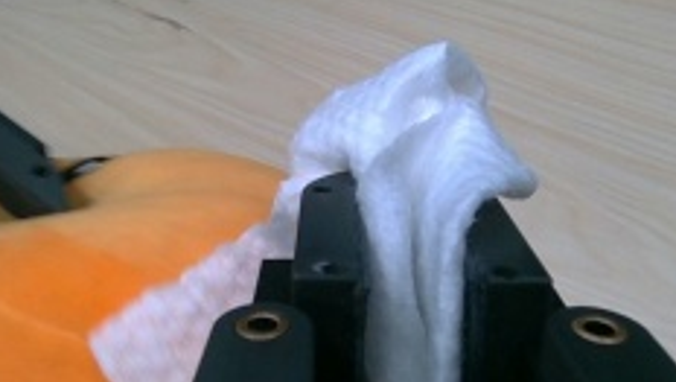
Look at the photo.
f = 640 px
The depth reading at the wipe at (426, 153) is 0.091 meters.
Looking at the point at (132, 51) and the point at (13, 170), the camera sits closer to the point at (13, 170).
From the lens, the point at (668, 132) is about 0.254 meters away.
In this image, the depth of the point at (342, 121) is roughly 0.109 meters.
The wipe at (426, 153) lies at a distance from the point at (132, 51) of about 0.334 meters.
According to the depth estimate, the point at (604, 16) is 0.324 meters from the camera.
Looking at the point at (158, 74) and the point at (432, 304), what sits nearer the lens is the point at (432, 304).
